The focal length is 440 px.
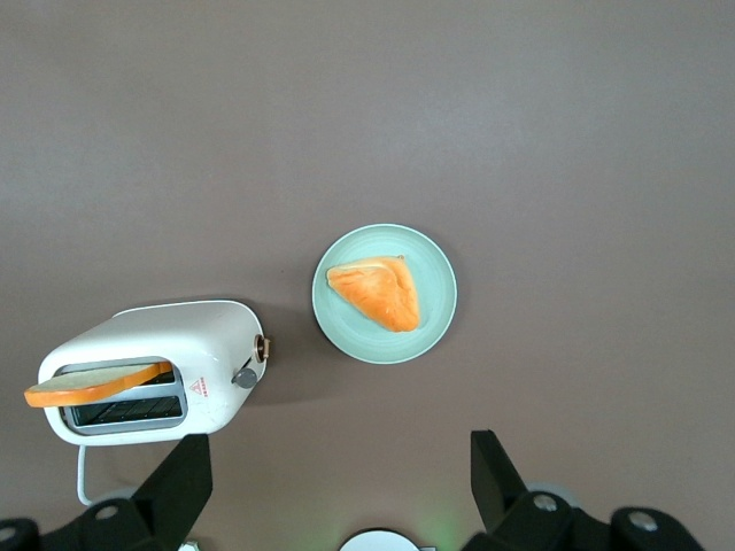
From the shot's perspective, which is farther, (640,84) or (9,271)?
(9,271)

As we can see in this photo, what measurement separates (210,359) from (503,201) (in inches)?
16.85

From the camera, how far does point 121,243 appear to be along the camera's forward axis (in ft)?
2.066

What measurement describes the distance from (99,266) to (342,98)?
1.390 feet

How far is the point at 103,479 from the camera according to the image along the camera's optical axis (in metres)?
0.703

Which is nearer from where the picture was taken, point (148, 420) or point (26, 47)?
point (148, 420)

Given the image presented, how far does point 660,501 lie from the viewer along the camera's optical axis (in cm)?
69.8

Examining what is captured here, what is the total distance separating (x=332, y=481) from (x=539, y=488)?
1.076 feet

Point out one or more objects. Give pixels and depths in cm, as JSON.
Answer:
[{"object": "cream-white toaster", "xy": [148, 346], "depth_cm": 48.8}, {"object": "triangular pastry", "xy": [379, 294], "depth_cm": 59.0}, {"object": "green plate", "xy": [345, 333], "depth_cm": 64.0}, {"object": "button", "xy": [244, 377], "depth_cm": 50.7}]

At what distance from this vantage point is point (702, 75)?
57.5 centimetres

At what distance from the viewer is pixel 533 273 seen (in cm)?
63.0

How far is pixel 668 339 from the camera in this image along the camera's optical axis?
646 millimetres

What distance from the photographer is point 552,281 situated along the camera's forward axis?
63.2 cm

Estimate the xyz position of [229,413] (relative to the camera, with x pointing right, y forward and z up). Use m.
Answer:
(-0.166, 0.510, -0.159)

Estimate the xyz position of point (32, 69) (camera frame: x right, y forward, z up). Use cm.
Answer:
(-45.4, 58.7, 27.7)

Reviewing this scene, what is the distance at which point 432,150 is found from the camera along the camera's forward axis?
0.599 m

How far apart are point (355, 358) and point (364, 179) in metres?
0.260
